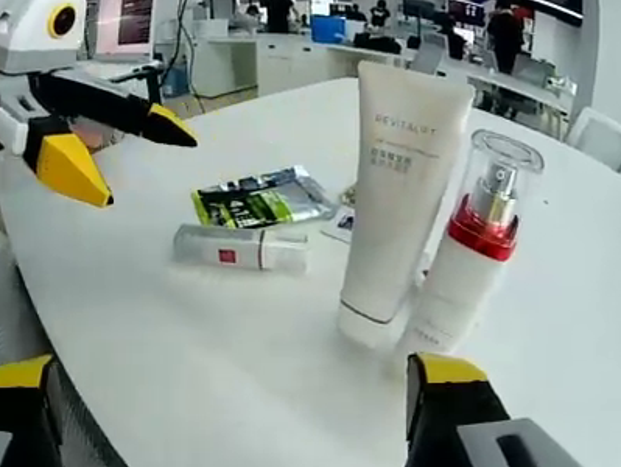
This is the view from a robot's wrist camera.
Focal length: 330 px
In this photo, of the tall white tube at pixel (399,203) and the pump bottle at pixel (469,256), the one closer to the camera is the pump bottle.
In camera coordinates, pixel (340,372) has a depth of 22.2 cm.
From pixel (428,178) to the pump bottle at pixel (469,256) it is 4.4 cm.
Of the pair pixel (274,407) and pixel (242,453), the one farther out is pixel (274,407).
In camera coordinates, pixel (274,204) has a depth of 38.6 cm.
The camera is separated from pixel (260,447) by 17.1 cm.
